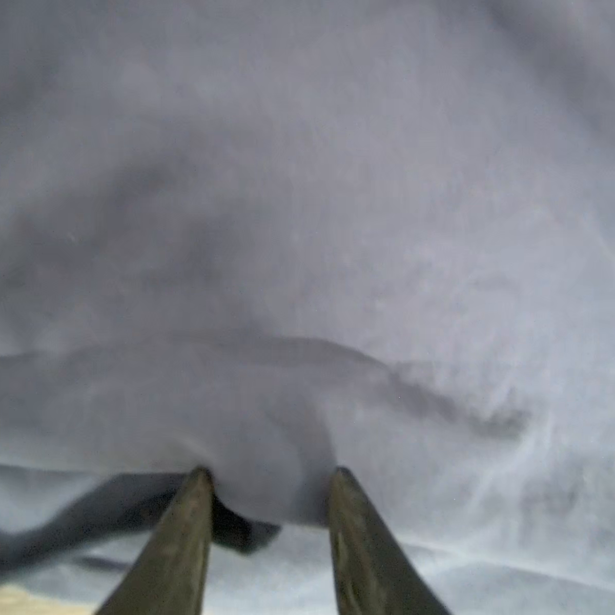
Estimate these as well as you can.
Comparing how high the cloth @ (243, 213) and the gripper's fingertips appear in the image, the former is higher.
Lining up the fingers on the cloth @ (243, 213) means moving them 4 millimeters to the left and 65 millimeters up.
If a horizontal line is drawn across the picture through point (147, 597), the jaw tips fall above it.
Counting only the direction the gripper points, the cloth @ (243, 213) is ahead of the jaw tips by 33 millimeters.
